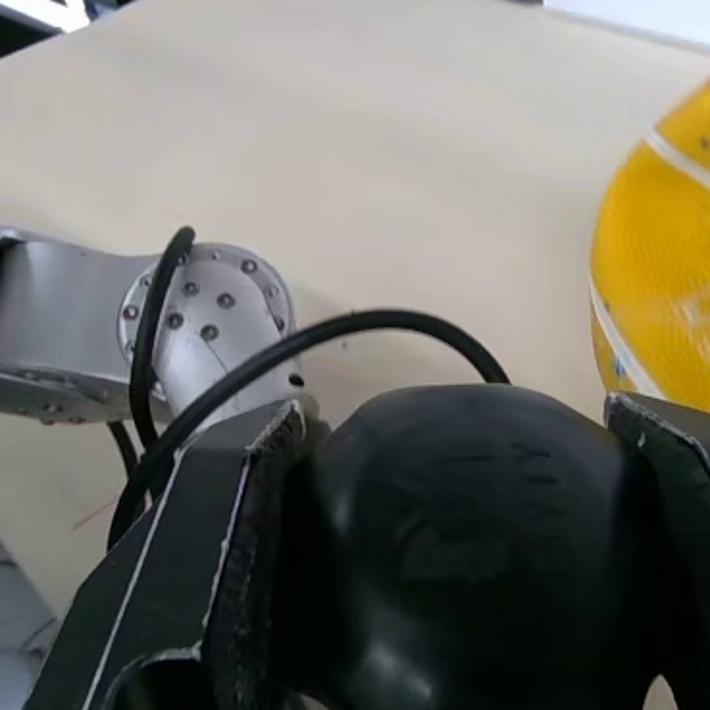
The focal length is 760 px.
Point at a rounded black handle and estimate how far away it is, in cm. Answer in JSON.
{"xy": [470, 574], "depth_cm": 7.1}
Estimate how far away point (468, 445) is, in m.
0.081
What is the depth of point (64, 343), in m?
0.237
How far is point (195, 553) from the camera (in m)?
0.065
